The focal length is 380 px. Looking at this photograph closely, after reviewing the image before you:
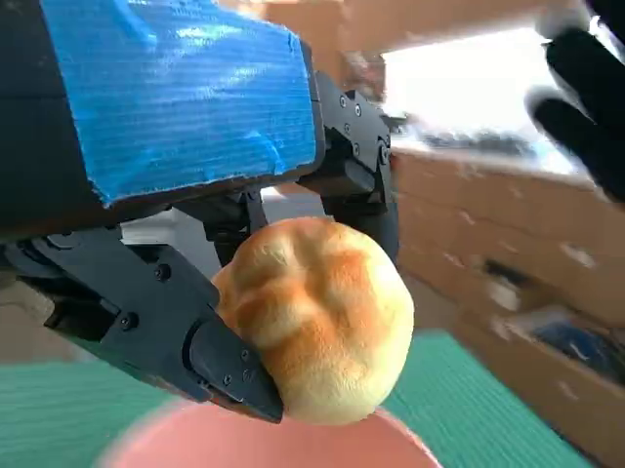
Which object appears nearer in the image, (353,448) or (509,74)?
(353,448)

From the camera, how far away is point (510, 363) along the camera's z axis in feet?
4.87

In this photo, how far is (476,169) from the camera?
6.125 feet

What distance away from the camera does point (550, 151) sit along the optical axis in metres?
1.57

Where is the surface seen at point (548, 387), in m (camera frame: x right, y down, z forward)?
(0.834, 0.532, 1.333)

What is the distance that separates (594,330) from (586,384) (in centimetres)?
33.7

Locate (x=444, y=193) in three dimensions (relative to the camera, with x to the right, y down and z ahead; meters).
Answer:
(0.709, -0.228, 2.031)

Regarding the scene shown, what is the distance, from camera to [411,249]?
7.392ft

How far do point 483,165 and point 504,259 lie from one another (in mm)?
461

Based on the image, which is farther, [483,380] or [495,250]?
[495,250]

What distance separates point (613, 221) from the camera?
1387mm

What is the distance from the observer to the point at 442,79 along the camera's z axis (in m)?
2.02

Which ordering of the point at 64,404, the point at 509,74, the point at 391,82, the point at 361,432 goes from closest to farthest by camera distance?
1. the point at 361,432
2. the point at 64,404
3. the point at 509,74
4. the point at 391,82

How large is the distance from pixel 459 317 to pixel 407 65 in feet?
4.76

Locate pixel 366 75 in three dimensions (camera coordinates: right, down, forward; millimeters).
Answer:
(367, -1068, 2528)

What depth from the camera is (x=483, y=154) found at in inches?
72.10

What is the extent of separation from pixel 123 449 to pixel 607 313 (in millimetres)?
1713

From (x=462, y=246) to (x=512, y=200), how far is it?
1.099ft

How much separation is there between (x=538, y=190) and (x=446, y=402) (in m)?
1.50

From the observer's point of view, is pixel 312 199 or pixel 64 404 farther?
pixel 312 199

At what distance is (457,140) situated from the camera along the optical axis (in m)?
1.96

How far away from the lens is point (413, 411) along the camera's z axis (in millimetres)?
399

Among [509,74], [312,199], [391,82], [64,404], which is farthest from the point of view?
[391,82]
